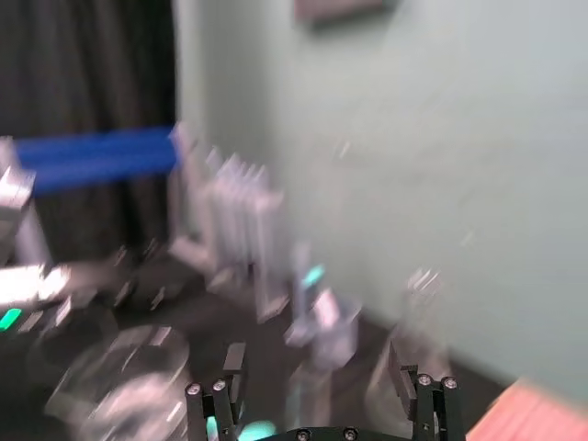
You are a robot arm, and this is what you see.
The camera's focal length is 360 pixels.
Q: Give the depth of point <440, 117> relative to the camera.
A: 69.2 centimeters
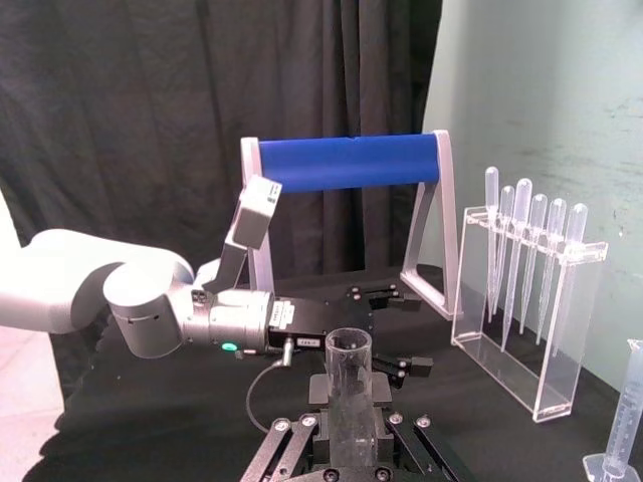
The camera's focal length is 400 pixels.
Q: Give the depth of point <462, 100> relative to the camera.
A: 115.5 centimeters
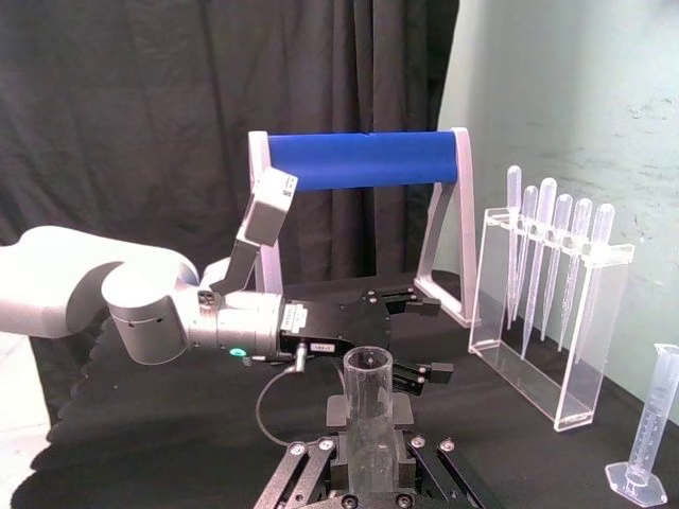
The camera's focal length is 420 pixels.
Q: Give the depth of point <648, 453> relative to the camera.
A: 33.6 centimeters
